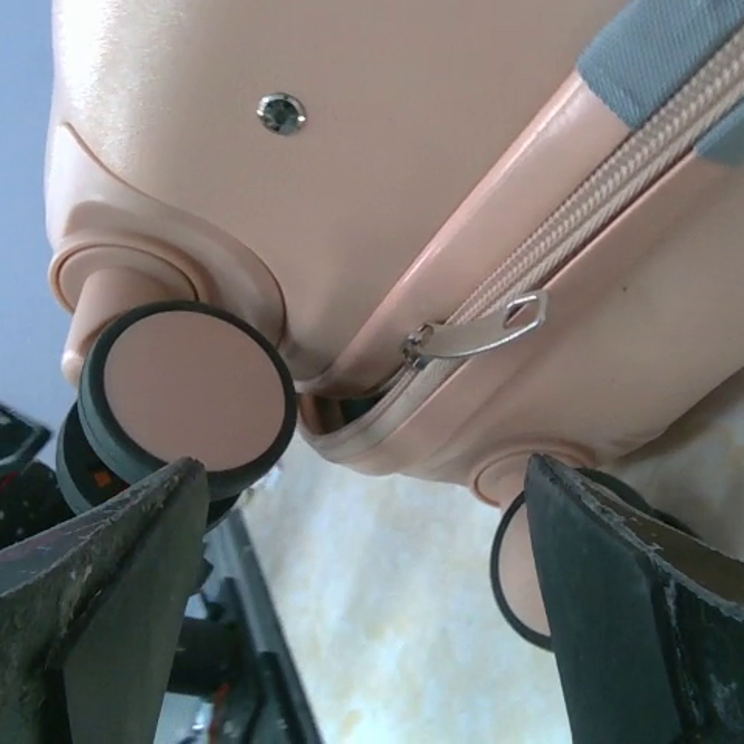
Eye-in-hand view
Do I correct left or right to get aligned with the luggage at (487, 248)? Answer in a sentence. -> Relative to the gripper, the luggage at (487, 248) is on the right.
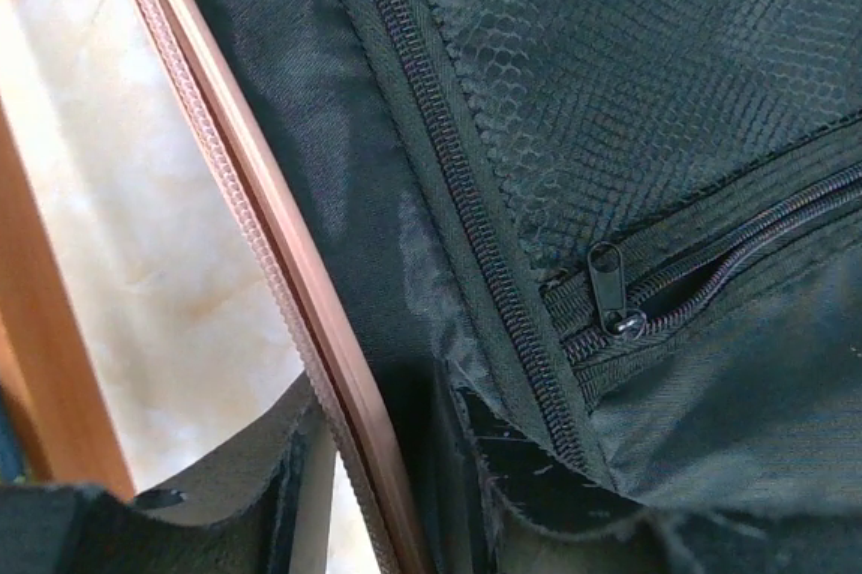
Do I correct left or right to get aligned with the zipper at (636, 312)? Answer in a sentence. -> Relative to the gripper, the zipper at (636, 312) is on the right.
